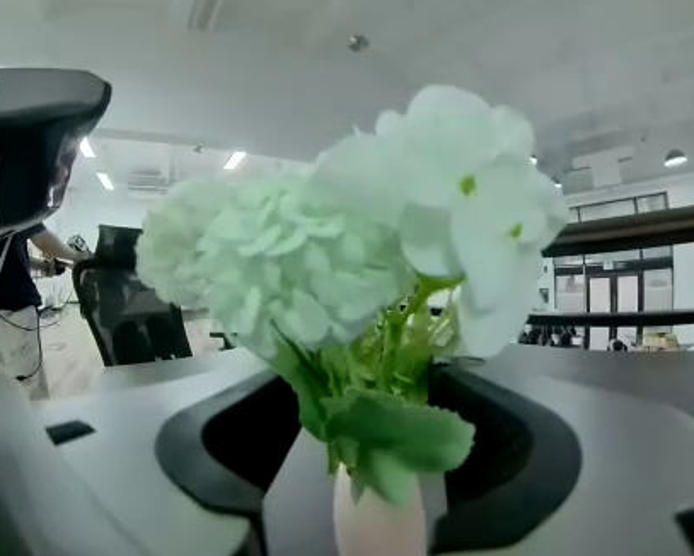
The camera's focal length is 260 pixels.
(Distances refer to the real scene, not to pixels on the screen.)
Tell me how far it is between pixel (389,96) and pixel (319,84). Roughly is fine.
Around 1.2 metres
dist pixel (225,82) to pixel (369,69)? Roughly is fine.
Around 1.9 metres
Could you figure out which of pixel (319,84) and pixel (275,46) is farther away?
Pixel (319,84)
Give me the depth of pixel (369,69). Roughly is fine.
Around 2.8 metres
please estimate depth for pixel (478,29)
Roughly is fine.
Around 1.9 metres
